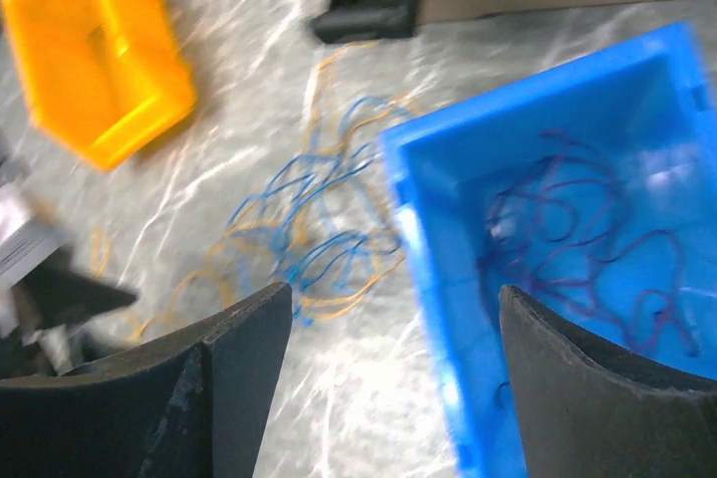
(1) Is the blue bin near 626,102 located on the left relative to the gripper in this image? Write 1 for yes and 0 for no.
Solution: 0
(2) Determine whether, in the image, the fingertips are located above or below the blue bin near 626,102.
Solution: below
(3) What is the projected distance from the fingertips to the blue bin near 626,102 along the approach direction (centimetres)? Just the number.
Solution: 12.2
